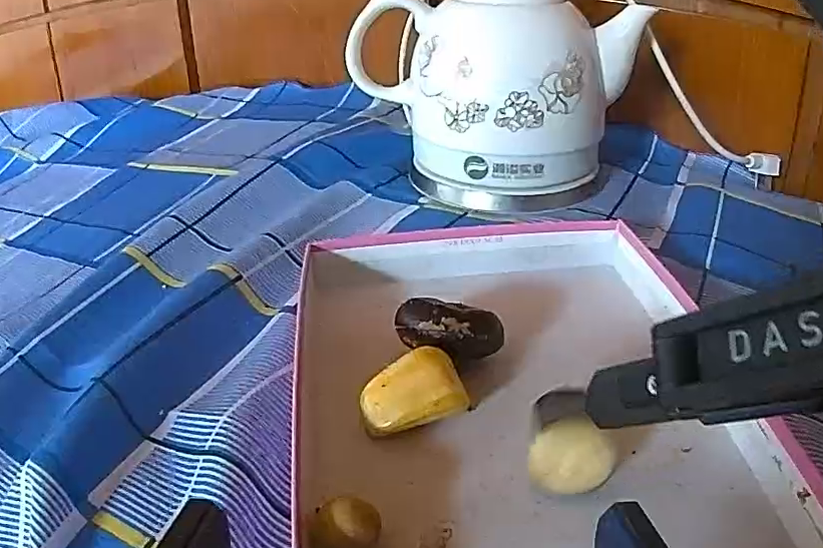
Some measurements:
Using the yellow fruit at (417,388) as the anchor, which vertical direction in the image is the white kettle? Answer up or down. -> up
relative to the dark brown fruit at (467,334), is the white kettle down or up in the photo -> up
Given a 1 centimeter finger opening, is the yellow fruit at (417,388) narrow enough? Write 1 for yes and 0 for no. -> 0
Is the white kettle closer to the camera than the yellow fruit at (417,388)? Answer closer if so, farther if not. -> farther
